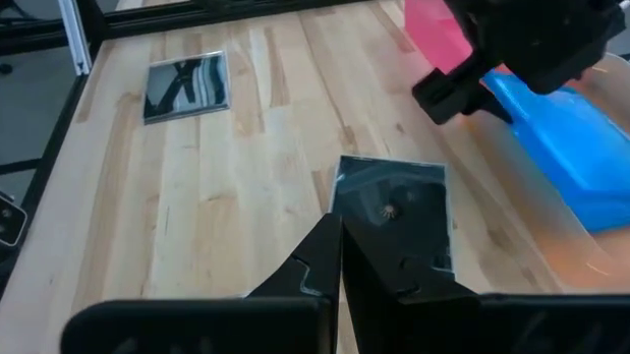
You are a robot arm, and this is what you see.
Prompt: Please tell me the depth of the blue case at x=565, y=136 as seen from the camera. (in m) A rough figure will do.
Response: 0.33 m.

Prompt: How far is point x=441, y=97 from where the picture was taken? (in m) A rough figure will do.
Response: 0.29 m.

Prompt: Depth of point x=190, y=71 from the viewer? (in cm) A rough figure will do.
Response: 53 cm.

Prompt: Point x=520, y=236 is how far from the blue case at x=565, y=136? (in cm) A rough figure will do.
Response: 11 cm.

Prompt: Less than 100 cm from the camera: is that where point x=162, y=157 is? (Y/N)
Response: Y.

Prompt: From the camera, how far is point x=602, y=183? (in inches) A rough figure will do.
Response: 12 in.

